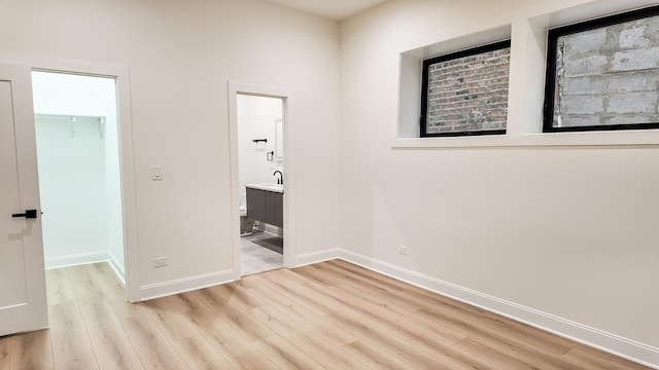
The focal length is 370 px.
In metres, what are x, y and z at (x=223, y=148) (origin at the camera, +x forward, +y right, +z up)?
(3.72, -1.05, 0.36)

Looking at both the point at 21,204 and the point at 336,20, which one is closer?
the point at 21,204

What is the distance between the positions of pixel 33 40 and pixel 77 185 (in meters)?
2.07

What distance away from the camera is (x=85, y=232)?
4469 mm

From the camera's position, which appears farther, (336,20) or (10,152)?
(336,20)

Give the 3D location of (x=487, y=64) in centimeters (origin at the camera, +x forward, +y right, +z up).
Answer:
(339, 143, 110)

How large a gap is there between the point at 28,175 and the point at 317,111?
2.76 m

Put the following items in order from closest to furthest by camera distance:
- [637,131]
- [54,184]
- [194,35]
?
[637,131] < [194,35] < [54,184]

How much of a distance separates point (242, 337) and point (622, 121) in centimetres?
311

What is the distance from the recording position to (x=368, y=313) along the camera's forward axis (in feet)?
10.2

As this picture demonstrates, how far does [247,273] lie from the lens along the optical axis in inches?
162

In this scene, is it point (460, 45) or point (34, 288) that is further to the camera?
point (460, 45)

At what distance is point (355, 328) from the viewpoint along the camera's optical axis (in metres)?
2.87

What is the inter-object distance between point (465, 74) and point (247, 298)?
2936 mm

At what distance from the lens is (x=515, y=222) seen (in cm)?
297

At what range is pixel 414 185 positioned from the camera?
3.74m

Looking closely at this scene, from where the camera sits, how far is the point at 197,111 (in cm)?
354

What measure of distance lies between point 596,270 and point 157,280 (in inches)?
140

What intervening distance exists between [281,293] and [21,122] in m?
2.45

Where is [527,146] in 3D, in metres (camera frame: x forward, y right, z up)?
(2.85, 1.51, 0.29)

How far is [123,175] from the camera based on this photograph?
320cm

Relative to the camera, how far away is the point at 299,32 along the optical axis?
416 centimetres

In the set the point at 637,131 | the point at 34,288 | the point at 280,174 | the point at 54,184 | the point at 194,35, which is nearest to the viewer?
the point at 637,131
